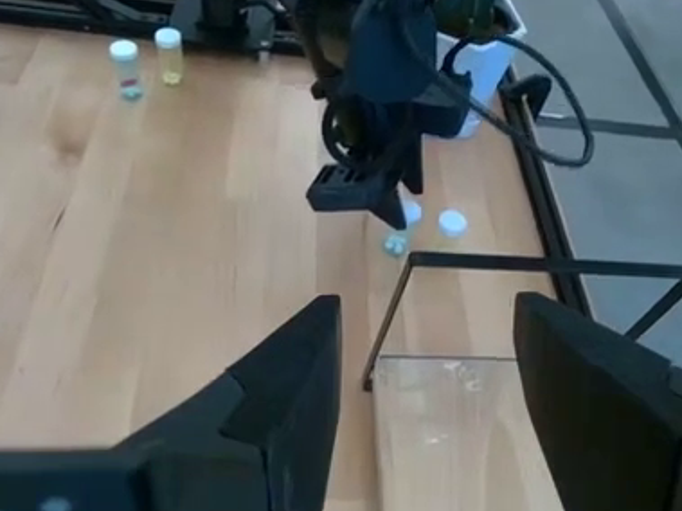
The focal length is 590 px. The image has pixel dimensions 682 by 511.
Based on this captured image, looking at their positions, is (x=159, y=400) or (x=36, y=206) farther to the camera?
(x=36, y=206)

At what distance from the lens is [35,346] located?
1.594ft

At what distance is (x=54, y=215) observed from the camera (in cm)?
56.1

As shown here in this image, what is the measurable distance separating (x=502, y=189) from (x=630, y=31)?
7.954 feet

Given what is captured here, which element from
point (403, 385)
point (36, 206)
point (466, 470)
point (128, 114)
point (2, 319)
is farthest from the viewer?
point (128, 114)

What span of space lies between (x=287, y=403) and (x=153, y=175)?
1.883 ft

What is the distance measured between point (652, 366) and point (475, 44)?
1.917 feet

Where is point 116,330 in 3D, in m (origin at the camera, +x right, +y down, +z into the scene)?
(-0.185, 0.061, 0.503)

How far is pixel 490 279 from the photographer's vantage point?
0.582 metres

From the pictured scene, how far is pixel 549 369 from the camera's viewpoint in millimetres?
95

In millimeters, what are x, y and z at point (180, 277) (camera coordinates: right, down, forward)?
(-142, 19, 539)

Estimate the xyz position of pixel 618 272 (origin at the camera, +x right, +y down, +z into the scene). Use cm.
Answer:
(18.2, 1.1, 37.4)

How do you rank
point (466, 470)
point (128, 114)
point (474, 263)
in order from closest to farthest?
point (474, 263), point (466, 470), point (128, 114)

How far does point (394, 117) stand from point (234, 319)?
22.2 centimetres

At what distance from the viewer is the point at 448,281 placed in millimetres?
575

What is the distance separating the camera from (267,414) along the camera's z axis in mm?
66

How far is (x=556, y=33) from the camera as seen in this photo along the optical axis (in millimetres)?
2464

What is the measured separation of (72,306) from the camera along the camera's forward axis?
510mm

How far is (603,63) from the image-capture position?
2378mm

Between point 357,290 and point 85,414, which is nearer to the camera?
point 85,414

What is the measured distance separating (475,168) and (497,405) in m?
0.310

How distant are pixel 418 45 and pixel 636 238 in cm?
169.0

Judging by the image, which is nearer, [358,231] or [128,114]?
[358,231]
